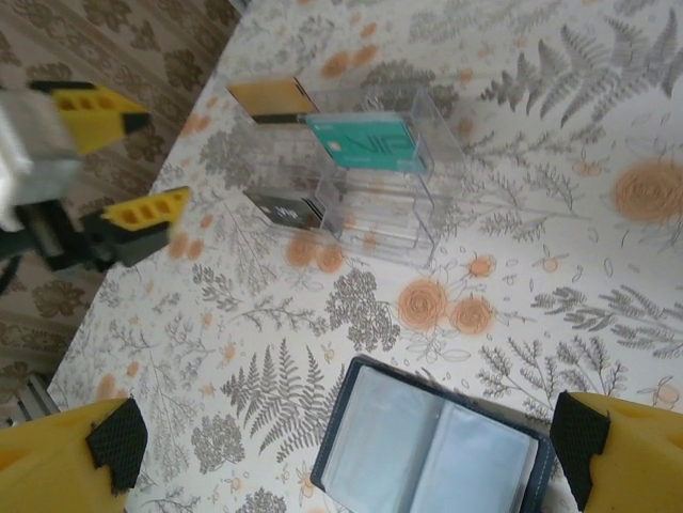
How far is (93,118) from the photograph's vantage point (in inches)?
10.60

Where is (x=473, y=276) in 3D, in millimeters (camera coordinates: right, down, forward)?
(98, 15, 317)

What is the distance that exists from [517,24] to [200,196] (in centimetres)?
42.1

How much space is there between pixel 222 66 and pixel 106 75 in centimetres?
17.2

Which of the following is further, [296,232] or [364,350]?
[296,232]

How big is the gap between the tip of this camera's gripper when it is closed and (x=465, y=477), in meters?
0.212

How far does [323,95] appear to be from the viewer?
19.28 inches

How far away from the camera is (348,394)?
33.4cm

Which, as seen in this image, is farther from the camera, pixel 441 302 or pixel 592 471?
pixel 441 302

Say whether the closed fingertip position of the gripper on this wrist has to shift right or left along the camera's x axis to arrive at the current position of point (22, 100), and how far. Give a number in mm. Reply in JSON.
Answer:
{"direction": "left", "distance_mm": 148}

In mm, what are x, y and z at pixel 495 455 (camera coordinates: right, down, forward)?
(94, 124, 257)

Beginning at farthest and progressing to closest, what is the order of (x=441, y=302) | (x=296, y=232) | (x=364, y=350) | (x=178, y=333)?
(x=178, y=333) > (x=296, y=232) > (x=364, y=350) > (x=441, y=302)

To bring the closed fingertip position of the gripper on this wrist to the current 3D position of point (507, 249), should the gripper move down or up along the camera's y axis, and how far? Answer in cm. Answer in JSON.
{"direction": "up", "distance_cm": 4.1}

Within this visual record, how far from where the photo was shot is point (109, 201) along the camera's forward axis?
669mm

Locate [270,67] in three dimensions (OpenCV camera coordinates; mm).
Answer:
(-104, -264, 582)

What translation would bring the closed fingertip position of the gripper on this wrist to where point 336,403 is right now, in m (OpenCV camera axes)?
(-0.008, 0.082, 0.240)

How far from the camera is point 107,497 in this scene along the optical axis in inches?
3.13

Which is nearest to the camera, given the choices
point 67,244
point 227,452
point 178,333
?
point 67,244

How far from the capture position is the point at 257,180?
1.659ft

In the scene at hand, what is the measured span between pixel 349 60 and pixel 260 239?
0.237 metres

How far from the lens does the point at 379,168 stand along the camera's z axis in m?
0.338

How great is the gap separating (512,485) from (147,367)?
1.367 ft

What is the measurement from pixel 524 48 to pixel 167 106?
575 millimetres

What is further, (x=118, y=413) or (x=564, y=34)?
(x=564, y=34)

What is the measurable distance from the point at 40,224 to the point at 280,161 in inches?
11.54

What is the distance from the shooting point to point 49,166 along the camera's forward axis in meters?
0.194

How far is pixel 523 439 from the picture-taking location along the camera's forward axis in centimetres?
25.2
